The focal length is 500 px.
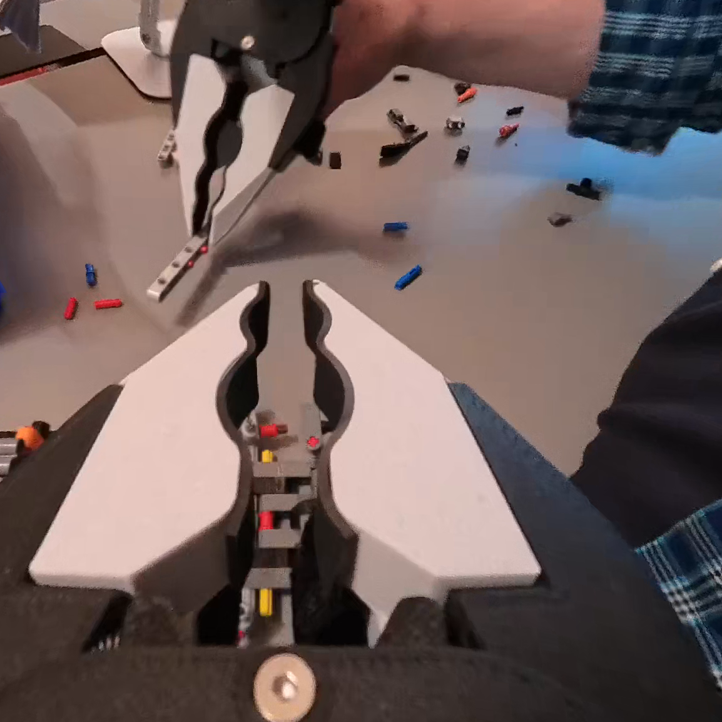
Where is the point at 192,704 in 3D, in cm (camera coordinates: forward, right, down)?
(4.8, -1.6, 3.3)

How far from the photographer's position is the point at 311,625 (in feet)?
0.661

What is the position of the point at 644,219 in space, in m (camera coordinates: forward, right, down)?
(0.403, 0.204, -0.105)

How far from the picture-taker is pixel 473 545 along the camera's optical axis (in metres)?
0.070

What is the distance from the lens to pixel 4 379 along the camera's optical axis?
0.821ft

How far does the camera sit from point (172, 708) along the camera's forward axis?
0.154 ft

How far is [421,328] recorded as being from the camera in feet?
1.025

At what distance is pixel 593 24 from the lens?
12.45 inches

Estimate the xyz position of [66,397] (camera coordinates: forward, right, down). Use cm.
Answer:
(25.0, -15.8, 2.0)

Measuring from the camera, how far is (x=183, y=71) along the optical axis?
0.264 meters

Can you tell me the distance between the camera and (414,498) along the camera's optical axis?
0.076 meters

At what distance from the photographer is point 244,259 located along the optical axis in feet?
1.078

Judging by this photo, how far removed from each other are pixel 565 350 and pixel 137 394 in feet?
0.911
